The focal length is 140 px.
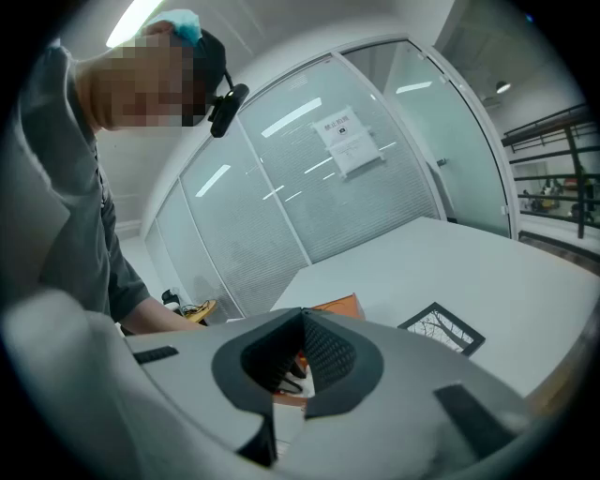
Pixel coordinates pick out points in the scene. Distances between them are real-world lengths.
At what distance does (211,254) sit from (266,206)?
0.93m

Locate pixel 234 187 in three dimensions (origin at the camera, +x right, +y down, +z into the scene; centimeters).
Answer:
(-61.2, -46.9, 120.3)

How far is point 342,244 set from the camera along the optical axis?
105.5 centimetres

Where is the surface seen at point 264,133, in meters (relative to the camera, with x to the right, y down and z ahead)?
(-0.306, -0.888, 1.029)

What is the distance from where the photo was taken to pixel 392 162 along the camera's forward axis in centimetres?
83.0

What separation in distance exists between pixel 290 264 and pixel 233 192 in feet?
2.78

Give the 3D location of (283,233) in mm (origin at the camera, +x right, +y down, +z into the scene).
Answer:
(-142, -28, 1164)

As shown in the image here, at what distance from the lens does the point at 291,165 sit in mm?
1033

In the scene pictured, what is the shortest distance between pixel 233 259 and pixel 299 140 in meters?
1.27

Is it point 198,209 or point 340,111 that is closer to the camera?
point 340,111

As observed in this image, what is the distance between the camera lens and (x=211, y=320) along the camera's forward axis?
5.987ft

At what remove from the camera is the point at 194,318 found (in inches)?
47.56

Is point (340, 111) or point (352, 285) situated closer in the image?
point (352, 285)

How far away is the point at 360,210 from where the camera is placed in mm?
969

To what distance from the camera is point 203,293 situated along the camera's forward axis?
1.71 m

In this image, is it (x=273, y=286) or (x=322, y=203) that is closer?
(x=322, y=203)

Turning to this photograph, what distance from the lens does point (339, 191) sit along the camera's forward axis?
0.98 meters

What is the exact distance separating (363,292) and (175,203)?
2.28 meters

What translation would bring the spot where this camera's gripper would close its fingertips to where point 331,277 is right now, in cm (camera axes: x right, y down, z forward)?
(17.3, 16.1, 62.7)

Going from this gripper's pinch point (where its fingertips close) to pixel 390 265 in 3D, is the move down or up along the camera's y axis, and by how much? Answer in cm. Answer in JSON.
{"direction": "down", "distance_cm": 6.6}

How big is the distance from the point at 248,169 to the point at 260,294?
4.038ft

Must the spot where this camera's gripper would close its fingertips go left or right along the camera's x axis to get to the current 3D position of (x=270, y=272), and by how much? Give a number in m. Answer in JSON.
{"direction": "left", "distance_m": 0.276}

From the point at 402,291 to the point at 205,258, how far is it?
6.126ft

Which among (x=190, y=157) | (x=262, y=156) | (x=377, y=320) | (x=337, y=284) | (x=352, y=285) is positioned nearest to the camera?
(x=377, y=320)

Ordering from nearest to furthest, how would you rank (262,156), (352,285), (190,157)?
(352,285), (262,156), (190,157)

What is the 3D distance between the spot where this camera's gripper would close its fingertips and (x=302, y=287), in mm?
733

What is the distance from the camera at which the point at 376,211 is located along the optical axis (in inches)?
36.96
